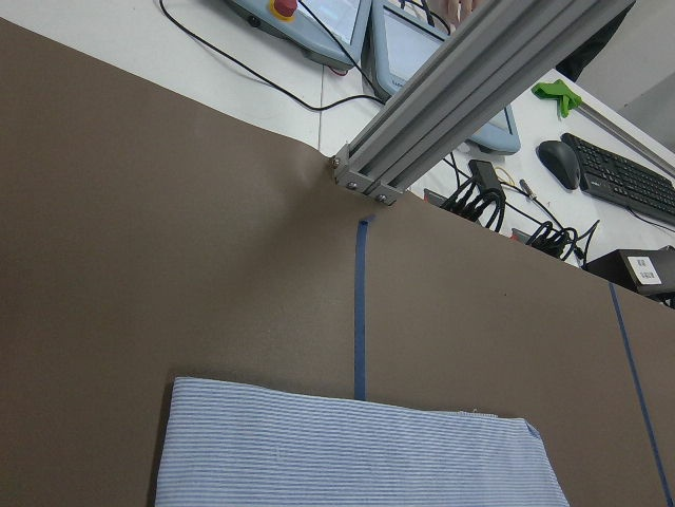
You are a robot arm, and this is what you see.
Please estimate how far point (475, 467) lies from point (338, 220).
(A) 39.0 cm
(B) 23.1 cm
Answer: B
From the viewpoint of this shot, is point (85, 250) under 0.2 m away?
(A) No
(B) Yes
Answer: A
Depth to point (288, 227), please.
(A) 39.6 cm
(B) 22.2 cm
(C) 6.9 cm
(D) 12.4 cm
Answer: A
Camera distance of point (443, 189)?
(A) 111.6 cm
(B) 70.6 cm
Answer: B
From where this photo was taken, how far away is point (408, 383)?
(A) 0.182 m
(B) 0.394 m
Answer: B
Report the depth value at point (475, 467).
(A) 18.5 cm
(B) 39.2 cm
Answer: B
